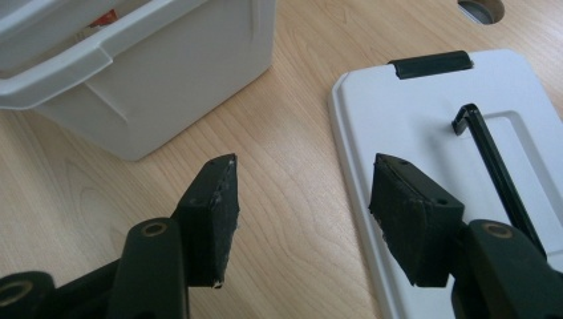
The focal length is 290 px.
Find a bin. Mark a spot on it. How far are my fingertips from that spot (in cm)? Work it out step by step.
Where the fingertips would meet: at (303, 176), depth ~ 11.2 cm
Bin: at (125, 87), depth ~ 15.7 cm
Ahead = object depth - fingertip depth = 15.7 - 11.2 = 4.5 cm
Right of the fingertips ~ -9.4 cm
Down from the fingertips ~ -4.6 cm
Distance = sqrt(ahead**2 + right**2 + down**2) = sqrt(4.5**2 + (-9.4)**2 + (-4.6)**2) = 11.4 cm
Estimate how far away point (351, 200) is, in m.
0.233
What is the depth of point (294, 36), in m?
0.285
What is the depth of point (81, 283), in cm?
6.1
